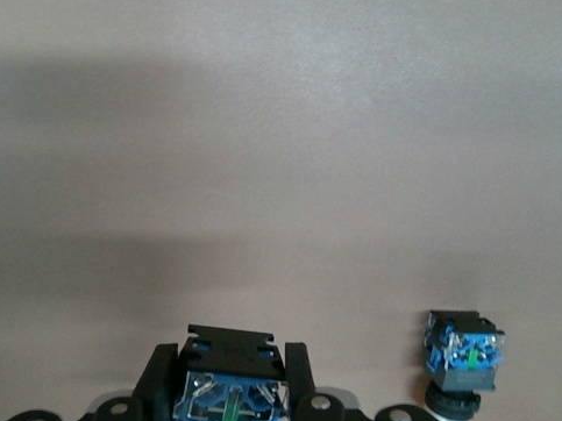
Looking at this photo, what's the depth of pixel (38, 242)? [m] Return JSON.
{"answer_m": 0.232}
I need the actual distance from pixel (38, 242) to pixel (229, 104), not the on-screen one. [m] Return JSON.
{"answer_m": 0.124}
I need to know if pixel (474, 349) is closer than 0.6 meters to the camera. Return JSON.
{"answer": true}
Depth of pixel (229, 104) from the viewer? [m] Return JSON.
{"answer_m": 0.227}
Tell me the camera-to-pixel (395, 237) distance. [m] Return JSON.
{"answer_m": 0.265}
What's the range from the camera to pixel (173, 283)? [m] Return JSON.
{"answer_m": 0.251}
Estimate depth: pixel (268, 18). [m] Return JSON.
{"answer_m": 0.218}
